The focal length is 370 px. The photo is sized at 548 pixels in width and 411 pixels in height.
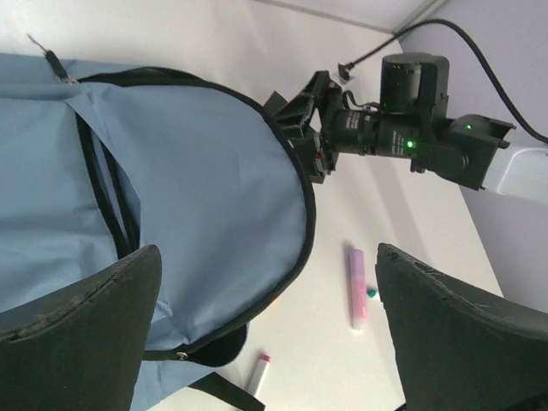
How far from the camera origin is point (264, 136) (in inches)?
16.23

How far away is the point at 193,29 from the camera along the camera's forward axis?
55.9 cm

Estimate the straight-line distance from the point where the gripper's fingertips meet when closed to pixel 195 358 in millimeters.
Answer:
219

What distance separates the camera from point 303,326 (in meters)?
0.485

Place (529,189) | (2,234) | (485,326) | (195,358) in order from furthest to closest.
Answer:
(529,189), (195,358), (2,234), (485,326)

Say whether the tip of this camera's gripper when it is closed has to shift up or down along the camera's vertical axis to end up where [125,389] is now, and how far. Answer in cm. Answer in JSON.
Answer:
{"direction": "down", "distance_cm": 3.8}

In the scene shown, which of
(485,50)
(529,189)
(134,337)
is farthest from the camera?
(485,50)

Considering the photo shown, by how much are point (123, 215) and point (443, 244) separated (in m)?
0.614

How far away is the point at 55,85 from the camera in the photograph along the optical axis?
1.150 feet

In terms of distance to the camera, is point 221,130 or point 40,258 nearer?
point 40,258

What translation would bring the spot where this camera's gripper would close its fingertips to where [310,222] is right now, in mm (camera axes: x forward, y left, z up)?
(226, -40, 1)

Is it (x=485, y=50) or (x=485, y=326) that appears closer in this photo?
(x=485, y=326)

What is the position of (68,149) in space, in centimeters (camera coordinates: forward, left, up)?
(32.3, 18.3, 5.0)

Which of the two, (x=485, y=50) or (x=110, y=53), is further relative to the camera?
(x=485, y=50)

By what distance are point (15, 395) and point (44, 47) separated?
47.9cm

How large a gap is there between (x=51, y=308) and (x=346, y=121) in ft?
1.375

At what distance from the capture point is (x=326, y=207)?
581 mm

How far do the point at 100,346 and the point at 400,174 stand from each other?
69.7cm

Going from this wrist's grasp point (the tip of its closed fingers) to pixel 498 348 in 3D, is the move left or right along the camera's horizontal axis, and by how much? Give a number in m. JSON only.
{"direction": "right", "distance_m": 0.045}

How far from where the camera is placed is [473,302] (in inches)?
3.34

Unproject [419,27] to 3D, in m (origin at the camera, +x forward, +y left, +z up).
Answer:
(0.893, -0.355, 0.432)

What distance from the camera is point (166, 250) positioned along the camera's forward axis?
347mm

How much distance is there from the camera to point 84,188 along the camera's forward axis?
0.326m

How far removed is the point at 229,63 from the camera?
574mm

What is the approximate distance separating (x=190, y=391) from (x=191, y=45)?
18.26 inches

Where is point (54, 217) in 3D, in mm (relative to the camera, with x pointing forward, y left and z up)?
(303, 183, -10)

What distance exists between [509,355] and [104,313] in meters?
0.093
